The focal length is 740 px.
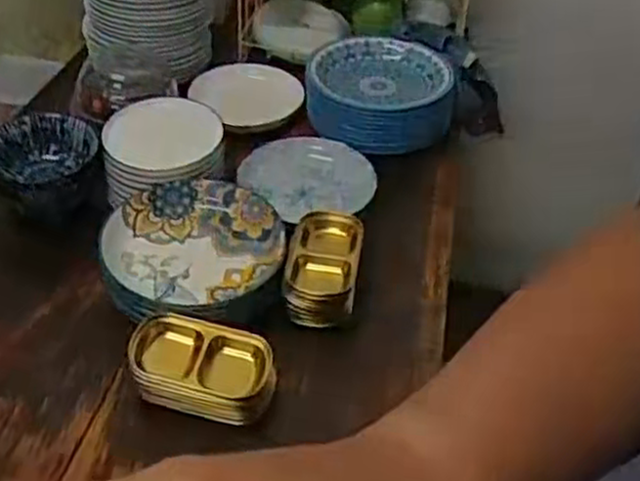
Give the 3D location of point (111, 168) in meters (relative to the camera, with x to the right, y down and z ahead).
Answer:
(-0.285, -0.098, 1.003)

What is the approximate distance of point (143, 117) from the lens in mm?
1102

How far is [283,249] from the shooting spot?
93.8 centimetres

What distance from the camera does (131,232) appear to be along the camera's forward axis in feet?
3.191

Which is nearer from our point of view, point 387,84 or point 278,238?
point 278,238

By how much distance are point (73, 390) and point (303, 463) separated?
0.654 metres

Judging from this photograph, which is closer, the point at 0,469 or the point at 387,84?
the point at 0,469

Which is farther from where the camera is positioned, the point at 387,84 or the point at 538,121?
the point at 538,121

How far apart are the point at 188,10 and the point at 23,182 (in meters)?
0.504

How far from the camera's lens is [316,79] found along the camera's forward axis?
47.34 inches

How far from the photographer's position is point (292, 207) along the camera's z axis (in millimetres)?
1111

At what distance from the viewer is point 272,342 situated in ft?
2.876

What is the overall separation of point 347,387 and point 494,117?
73.8 cm

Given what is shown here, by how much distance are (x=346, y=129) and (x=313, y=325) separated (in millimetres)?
414

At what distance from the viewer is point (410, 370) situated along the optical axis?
2.922 ft

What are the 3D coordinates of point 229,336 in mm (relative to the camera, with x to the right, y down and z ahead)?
(-103, 108, 848)

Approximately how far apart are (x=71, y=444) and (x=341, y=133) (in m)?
0.635

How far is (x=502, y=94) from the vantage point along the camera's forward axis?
1380mm

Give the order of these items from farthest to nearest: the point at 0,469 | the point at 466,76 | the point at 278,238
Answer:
the point at 466,76
the point at 278,238
the point at 0,469

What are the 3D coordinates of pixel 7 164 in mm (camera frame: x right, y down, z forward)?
(-441, -107, 1029)

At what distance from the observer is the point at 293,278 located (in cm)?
90.2

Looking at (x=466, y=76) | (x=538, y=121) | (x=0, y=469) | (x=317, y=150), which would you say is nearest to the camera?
(x=0, y=469)

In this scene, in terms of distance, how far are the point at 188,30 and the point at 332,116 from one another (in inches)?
15.78
